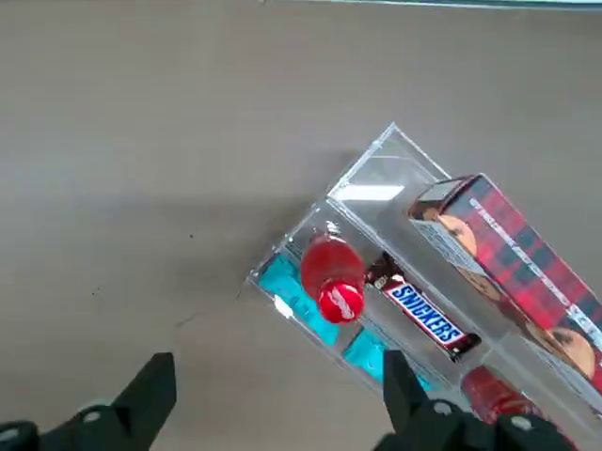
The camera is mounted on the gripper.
Sideways direction to move the gripper away from the red box at pixel (499, 248)? Answer: Left.
Is it true that the red-capped bottle at pixel (331, 277) is within 2 centimetres of the gripper's pointing axis? Reply YES or NO. Answer: NO.
Is it true that advancing the gripper 10 centimetres would make its fingertips undershoot the red box at pixel (499, 248)? Reply YES or NO. Answer: NO.
Which vertical direction in the image takes the gripper toward the red box at pixel (499, 248), down or up? Answer: Up.
